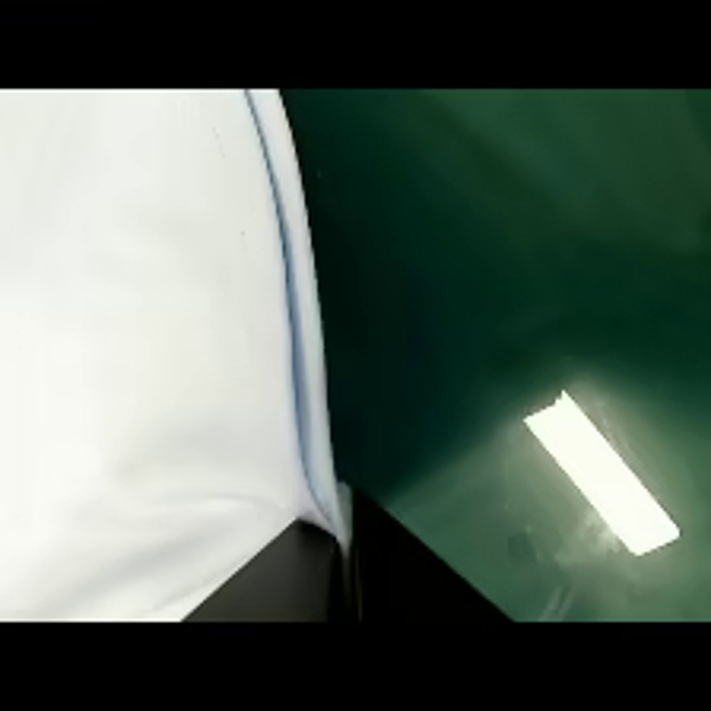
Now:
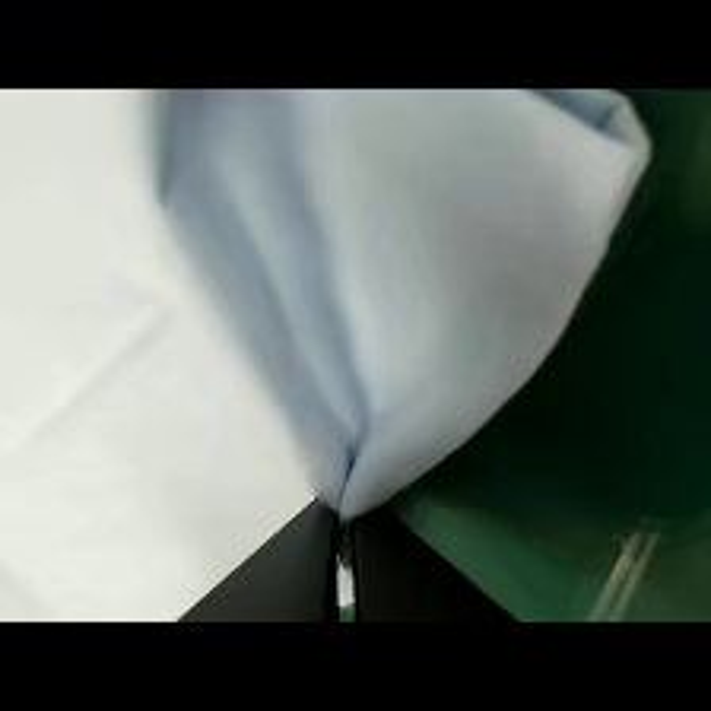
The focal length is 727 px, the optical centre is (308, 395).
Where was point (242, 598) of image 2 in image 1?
on the gripper
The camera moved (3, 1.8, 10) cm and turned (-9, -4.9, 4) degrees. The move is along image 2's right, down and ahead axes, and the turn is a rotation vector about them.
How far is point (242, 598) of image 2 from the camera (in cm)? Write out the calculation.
In image 1: it moves with the camera, so can't triangulate
Depth by eye: about 11.2 cm
